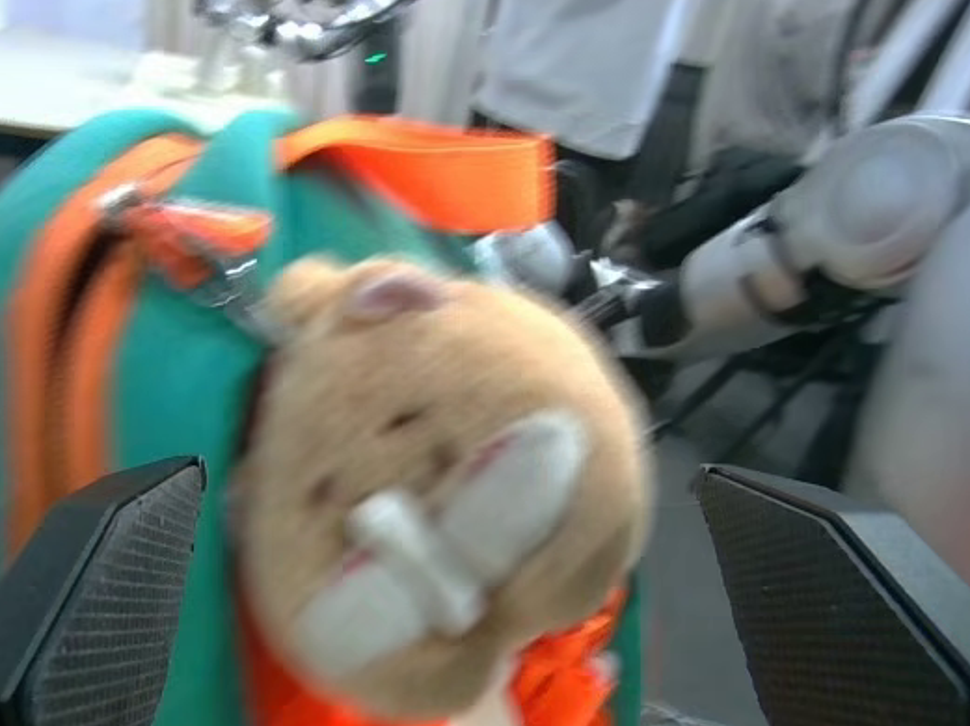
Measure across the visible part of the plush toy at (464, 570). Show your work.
Actual size ≈ 6.8 cm
Endpoints: (242, 570), (628, 570)
Apparent size = 628 − 242 = 386 px
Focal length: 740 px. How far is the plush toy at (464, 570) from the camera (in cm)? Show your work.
Distance from the camera = focal length × actual size / apparent size = 740 × 6.8 / 386 = 13.0 cm
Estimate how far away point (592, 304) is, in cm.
33.9
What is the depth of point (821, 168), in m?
0.347
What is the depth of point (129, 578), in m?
0.077
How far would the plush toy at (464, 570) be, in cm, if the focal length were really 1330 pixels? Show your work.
Distance from the camera = focal length × actual size / apparent size = 1330 × 6.8 / 386 = 23.4 cm
